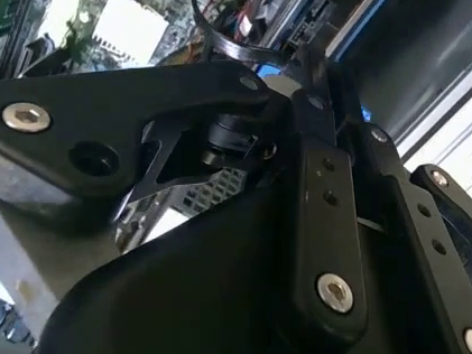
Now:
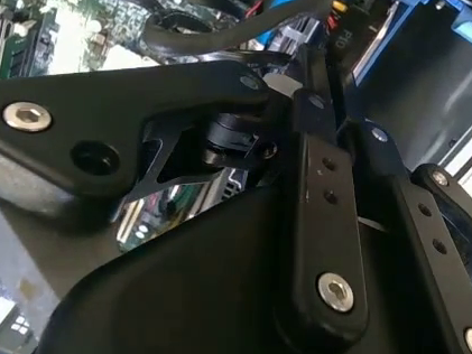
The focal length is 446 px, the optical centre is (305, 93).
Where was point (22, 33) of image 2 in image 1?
out of view
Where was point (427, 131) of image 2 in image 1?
[417, 84]
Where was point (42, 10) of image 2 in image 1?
out of view
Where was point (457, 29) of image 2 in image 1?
out of view
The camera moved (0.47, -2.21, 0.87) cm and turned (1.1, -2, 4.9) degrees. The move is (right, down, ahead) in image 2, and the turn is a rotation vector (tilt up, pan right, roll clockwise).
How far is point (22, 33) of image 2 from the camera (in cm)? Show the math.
In image 1: out of view, so can't triangulate
Depth by eye ≈ 30.3 cm
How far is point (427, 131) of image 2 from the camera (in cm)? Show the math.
In image 1: (417, 84)
Lens distortion: small
Without the rotation = (417, 84) rotated by (-1.1, 2, -4.9) degrees = (433, 82)
Parallax in y = 82 - 131 = -49 px
Pixels from centre = 82 - 93 = -11 px
Depth = (focal length × move down - pixels from centre × move ahead) / parallax = (446 × (-2.21) - (-11) × 0.87) / (-49) = (-985.66 - (-9.57)) / (-49) = -976.09 / (-49) = 19.9 cm
